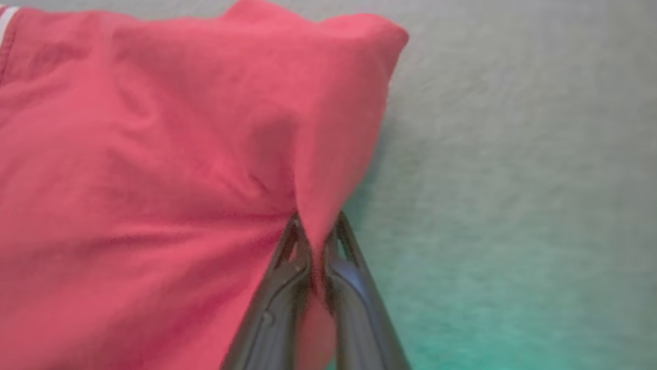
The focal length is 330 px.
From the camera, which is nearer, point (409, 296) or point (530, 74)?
point (409, 296)

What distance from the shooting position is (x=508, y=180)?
4.39 inches

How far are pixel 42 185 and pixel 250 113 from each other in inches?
3.38

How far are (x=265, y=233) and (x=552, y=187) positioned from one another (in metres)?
0.093

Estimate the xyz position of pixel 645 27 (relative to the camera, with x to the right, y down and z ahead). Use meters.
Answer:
(0.130, -0.065, 0.135)

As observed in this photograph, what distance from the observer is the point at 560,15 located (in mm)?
145

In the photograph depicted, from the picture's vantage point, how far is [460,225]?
107 mm

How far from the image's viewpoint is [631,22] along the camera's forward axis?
0.137 metres

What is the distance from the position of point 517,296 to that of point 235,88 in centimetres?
10.2

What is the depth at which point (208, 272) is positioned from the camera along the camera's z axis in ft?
0.327

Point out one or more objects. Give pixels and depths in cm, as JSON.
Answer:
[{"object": "garment", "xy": [121, 193], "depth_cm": 10.5}]

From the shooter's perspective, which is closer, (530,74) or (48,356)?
(48,356)

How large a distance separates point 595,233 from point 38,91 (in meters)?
0.232

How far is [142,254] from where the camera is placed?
0.102 m

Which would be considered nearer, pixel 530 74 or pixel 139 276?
pixel 139 276

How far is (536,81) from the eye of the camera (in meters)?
0.129

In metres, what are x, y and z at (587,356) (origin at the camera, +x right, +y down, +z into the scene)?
(0.069, 0.046, 0.086)

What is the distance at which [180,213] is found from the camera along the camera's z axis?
106mm
